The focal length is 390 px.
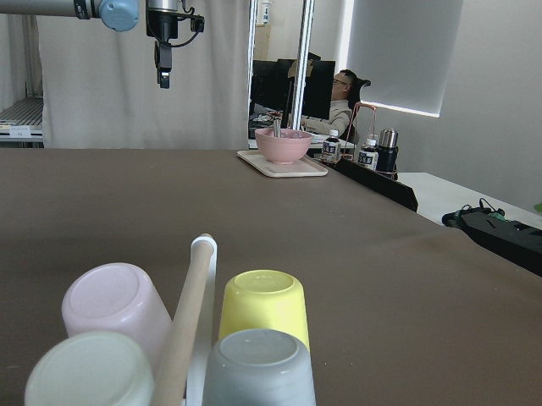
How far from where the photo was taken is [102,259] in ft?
2.02

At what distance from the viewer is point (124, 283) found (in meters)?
0.26

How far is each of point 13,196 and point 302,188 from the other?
0.68 metres

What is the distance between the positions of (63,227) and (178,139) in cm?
130.3

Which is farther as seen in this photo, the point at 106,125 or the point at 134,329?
the point at 106,125

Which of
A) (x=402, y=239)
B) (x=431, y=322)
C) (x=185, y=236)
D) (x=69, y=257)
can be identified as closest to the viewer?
(x=431, y=322)

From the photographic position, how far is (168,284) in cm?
56.3

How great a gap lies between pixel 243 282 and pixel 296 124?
129.0 centimetres

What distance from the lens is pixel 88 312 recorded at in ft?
0.79

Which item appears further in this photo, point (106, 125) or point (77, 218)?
point (106, 125)

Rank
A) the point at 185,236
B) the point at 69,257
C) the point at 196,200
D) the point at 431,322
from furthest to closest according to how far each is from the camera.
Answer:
the point at 196,200 → the point at 185,236 → the point at 69,257 → the point at 431,322

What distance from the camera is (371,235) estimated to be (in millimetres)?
801

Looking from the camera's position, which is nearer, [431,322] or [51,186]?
[431,322]

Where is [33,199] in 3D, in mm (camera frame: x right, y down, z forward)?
(-507, -5, 831)

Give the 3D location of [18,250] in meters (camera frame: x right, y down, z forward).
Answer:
(-0.403, 0.078, 0.620)

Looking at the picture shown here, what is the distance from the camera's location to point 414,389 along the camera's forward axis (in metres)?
0.41

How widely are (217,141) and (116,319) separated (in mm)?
1841

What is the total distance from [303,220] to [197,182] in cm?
34.8

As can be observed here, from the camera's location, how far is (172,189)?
0.97 m

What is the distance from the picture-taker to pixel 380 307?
0.56m

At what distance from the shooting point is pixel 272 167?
49.44 inches

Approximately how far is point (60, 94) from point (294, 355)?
1.85 meters

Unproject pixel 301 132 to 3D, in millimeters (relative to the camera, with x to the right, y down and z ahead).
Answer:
(103, -248, 1397)
